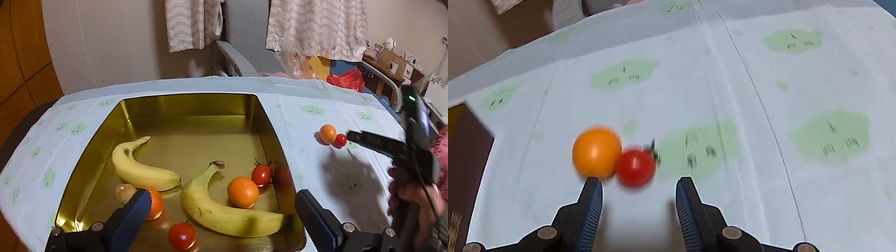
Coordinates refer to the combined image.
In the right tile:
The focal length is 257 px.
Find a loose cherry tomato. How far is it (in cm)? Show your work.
Position in the image: (635, 167)
Opposite edges: (635, 147), (635, 189)
Apparent size = 189 - 147 = 42 px
Actual size ≈ 2.7 cm
Distance = focal length * actual size / apparent size = 257 * 2.7 / 42 = 16.5 cm
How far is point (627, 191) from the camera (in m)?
0.169
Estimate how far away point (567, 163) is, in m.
0.201
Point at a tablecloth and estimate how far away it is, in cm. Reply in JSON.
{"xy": [769, 91], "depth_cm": 19.1}
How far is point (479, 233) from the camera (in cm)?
17.2
